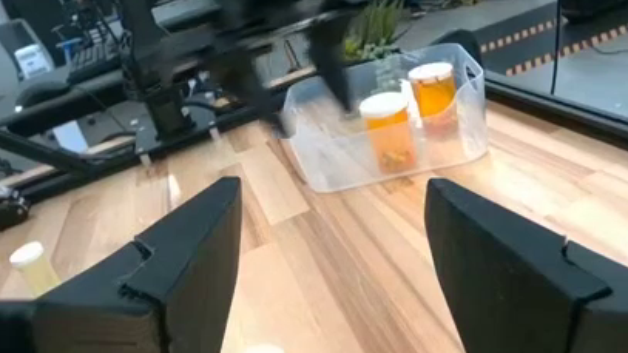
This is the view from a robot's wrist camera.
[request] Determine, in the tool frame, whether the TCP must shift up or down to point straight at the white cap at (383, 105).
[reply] down
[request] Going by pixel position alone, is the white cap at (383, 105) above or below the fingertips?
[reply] above
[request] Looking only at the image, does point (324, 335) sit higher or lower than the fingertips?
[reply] lower
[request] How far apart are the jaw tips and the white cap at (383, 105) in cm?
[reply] about 38.4 cm
